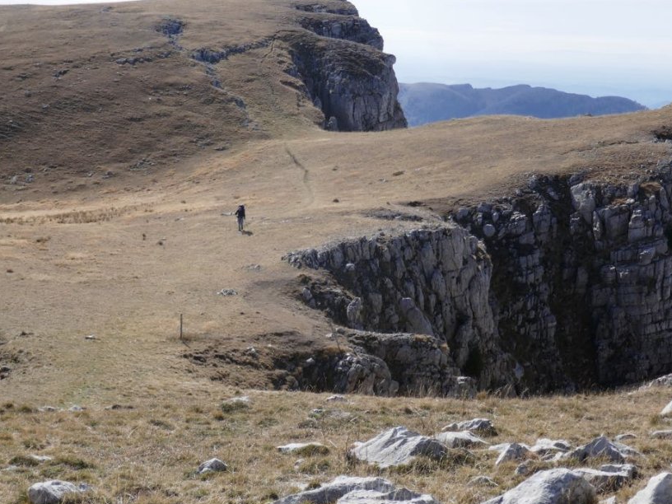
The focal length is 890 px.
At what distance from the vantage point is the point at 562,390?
51.0 metres

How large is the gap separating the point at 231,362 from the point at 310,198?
97.3ft

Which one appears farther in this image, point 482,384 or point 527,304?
point 527,304

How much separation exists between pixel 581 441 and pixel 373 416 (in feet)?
15.7

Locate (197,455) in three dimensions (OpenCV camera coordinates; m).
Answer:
(-2.44, 3.58, 15.56)

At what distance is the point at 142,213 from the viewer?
57.1 metres

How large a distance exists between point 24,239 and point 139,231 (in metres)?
6.35

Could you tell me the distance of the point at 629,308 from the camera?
54.4m

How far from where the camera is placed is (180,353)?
2786cm

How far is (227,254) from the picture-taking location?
1648 inches

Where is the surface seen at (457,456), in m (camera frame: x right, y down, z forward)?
(1.82, 3.07, 13.47)

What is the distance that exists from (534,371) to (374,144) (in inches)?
1092

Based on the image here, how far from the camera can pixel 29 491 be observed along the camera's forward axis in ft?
41.8

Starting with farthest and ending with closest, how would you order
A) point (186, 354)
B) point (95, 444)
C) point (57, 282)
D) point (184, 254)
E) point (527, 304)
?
point (527, 304), point (184, 254), point (57, 282), point (186, 354), point (95, 444)

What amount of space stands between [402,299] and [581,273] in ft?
57.8

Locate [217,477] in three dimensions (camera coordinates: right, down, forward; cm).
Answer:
(-186, 353, 1388)

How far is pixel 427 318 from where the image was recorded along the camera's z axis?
42687 mm

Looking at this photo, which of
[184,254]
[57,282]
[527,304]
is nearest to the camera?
[57,282]

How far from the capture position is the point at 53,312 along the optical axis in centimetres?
3184

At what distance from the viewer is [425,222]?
156 feet

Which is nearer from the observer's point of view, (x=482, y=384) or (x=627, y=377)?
(x=482, y=384)

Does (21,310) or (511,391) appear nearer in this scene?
(21,310)

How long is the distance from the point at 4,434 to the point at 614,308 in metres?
44.0
